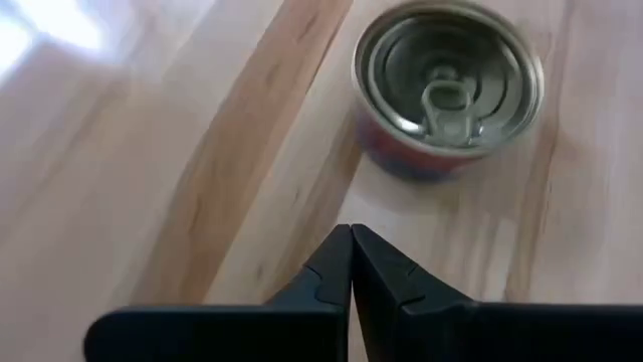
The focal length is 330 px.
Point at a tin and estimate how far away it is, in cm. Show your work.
Location: (447, 68)
Edge pixels: (359, 96), (543, 79)
Apparent span = √((543 − 359)² + (96 − 79)²) = 185 px
True span ≈ 8.4 cm
Depth = focal length × true span / apparent span = 330 × 8.4 / 185 = 15.0 cm
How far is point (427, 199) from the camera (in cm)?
17.2
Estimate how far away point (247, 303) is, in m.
0.15
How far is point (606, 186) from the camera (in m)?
0.17
